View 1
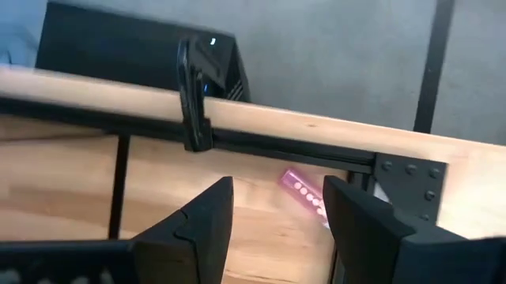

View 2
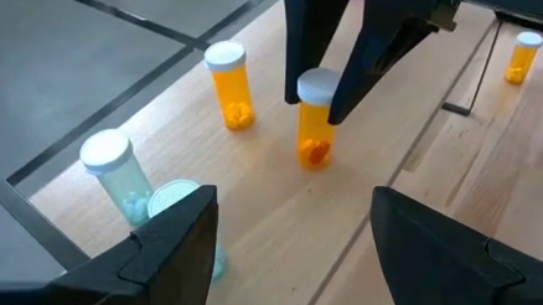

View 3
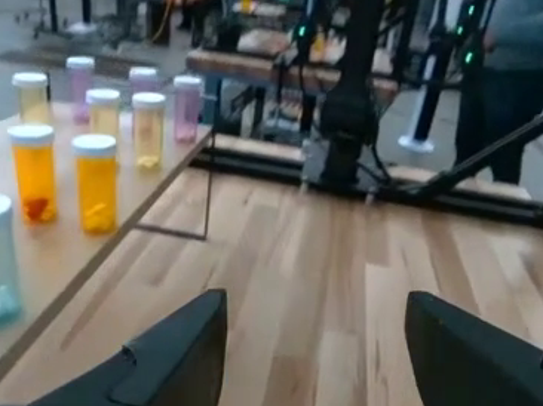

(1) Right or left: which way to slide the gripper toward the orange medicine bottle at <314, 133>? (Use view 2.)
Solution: Should be right.
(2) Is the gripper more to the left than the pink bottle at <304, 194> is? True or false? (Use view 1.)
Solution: True.
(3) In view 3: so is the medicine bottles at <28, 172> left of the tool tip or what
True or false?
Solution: True.
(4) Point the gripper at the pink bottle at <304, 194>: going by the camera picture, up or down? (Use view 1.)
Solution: The gripper should go down.
